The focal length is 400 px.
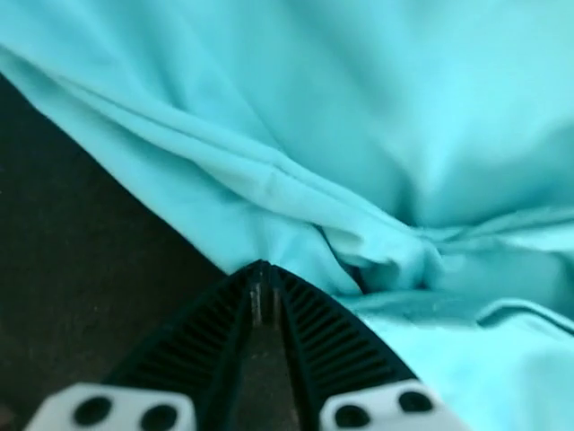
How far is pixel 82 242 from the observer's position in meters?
0.158

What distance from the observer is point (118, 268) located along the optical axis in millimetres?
163

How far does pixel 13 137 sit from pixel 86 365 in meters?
0.110

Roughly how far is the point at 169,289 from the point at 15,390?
0.111 m

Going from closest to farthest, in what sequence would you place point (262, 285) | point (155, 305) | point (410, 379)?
1. point (410, 379)
2. point (262, 285)
3. point (155, 305)

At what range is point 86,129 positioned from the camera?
0.129 m

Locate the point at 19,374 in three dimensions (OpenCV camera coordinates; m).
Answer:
(-0.136, 0.077, 0.196)

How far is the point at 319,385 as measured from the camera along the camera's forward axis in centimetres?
8.3

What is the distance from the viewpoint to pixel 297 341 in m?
0.095

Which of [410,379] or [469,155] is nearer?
[410,379]

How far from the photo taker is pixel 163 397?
0.245 feet

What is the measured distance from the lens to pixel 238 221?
139 millimetres

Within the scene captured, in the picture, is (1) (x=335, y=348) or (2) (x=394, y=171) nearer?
(1) (x=335, y=348)

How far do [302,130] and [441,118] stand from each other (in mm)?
45

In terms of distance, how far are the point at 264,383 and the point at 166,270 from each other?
0.075 meters

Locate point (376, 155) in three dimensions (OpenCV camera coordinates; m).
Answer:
(0.026, -0.020, 0.137)

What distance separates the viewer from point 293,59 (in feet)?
0.424

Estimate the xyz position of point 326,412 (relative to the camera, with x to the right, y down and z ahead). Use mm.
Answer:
(5, 36, 74)

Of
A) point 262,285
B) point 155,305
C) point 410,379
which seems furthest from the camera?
point 155,305

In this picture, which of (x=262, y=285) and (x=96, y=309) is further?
(x=96, y=309)

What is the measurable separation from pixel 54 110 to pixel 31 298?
0.089 m

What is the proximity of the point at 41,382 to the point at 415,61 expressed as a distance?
0.720ft

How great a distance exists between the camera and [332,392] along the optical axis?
0.081 metres
